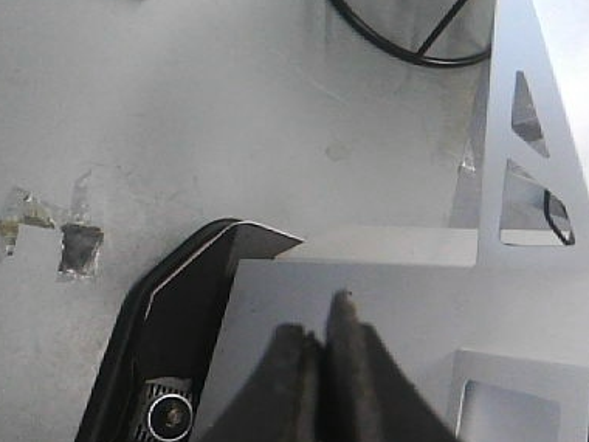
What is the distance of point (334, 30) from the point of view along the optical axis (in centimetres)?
127.8

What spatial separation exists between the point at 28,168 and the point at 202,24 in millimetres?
349

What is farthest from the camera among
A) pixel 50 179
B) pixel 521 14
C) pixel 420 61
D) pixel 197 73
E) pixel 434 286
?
pixel 420 61

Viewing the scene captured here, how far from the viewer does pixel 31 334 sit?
0.977m

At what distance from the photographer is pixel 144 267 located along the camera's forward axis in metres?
1.052

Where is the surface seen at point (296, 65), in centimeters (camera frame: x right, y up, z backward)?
(0.4, 25.2, -123.2)

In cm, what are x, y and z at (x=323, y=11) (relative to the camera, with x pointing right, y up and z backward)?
(4.9, 35.4, -127.8)

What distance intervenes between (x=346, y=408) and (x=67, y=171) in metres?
0.997

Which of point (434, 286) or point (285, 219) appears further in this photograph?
point (285, 219)

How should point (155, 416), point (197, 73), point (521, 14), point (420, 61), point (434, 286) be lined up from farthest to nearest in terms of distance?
point (420, 61), point (197, 73), point (155, 416), point (434, 286), point (521, 14)

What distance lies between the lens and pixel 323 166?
3.967 feet

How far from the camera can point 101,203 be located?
1049mm

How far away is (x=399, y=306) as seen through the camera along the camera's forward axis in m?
0.646

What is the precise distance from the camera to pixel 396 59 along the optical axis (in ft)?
4.309

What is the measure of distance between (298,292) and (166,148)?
0.407 m

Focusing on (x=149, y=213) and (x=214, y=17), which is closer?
(x=149, y=213)

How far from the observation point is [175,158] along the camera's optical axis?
110.7 cm

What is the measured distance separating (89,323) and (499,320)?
62.0cm

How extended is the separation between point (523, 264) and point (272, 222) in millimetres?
630

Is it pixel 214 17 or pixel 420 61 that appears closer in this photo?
pixel 214 17

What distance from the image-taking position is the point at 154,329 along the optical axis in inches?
36.62

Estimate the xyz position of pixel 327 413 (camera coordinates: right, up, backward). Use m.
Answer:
(0.005, -0.029, -0.115)

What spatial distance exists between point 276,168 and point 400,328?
0.576 m
